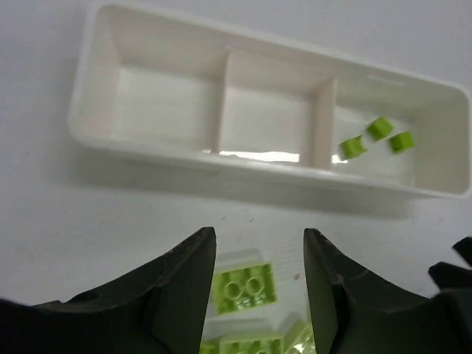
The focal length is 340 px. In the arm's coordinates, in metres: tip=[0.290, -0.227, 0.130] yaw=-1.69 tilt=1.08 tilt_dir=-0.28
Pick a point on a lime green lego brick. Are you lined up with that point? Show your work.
Lime green lego brick: pixel (247, 288)
Spot straight below the gripper: (226, 244)
Error right in the image ≈ 0.013 m
Error up in the image ≈ -0.033 m
Image right, in the arm's axes = (cos(yaw), sin(yaw)) = (cos(-1.69), sin(-1.69)) = (-0.119, -0.993)
Image up, in the arm's axes = (-sin(yaw), cos(yaw)) = (0.993, -0.119)
Move = error right × image right + error up × image up = 0.013 × (-0.119, -0.993) + (-0.033) × (0.993, -0.119) = (-0.034, -0.009) m
New position = tip + move = (0.290, -0.227) + (-0.034, -0.009) = (0.256, -0.236) m
Distance to move = √((-0.034)² + (-0.009)²) = 0.035 m
Lined up (within 0.02 m)? 0.035 ≥ 0.02, so no
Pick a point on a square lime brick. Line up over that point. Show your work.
Square lime brick: pixel (298, 344)
Spot straight below the gripper: (226, 244)
Error right in the image ≈ 0.055 m
Error up in the image ≈ -0.077 m
Image right, in the arm's axes = (cos(yaw), sin(yaw)) = (cos(-1.69), sin(-1.69)) = (-0.119, -0.993)
Image up, in the arm's axes = (-sin(yaw), cos(yaw)) = (0.993, -0.119)
Move = error right × image right + error up × image up = 0.055 × (-0.119, -0.993) + (-0.077) × (0.993, -0.119) = (-0.083, -0.045) m
New position = tip + move = (0.290, -0.227) + (-0.083, -0.045) = (0.207, -0.272) m
Distance to move = √((-0.083)² + (-0.045)²) = 0.094 m
Lined up already (within 0.02 m)? 0.094 ≥ 0.02, so no
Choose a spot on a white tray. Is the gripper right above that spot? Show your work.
White tray: pixel (176, 88)
Spot straight below the gripper: (226, 244)
Error right in the image ≈ -0.044 m
Error up in the image ≈ 0.125 m
Image right, in the arm's axes = (cos(yaw), sin(yaw)) = (cos(-1.69), sin(-1.69)) = (-0.119, -0.993)
Image up, in the arm's axes = (-sin(yaw), cos(yaw)) = (0.993, -0.119)
Move = error right × image right + error up × image up = -0.044 × (-0.119, -0.993) + 0.125 × (0.993, -0.119) = (0.129, 0.029) m
New position = tip + move = (0.290, -0.227) + (0.129, 0.029) = (0.419, -0.198) m
Distance to move = √(0.129² + 0.029²) = 0.132 m
Lined up (within 0.02 m)? 0.132 ≥ 0.02, so no
